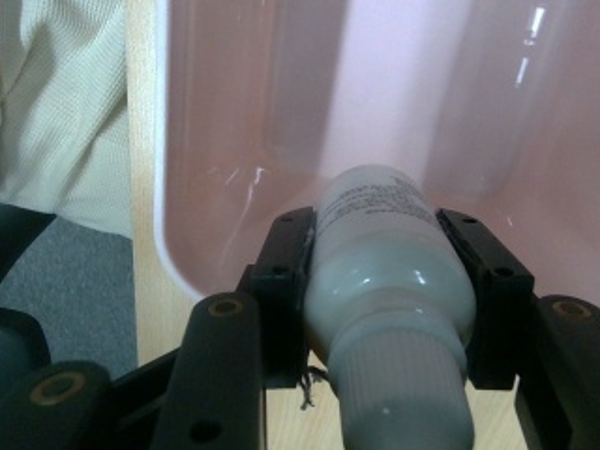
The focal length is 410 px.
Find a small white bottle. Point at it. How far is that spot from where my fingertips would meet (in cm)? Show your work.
Where the fingertips would meet: at (365, 248), depth ≈ 11.2 cm
Small white bottle: at (390, 293), depth ≈ 7.0 cm
Forward = object depth - fingertip depth = 7.0 - 11.2 = -4.2 cm
Right of the fingertips ≈ 0.1 cm
Down from the fingertips ≈ 0.5 cm
Distance = sqrt(forward^2 + right^2 + down^2) = sqrt((-4.2)^2 + 0.1^2 + 0.5^2) = 4.2 cm
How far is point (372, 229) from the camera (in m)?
0.078
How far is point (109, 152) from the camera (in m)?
0.269
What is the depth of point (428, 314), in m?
0.067
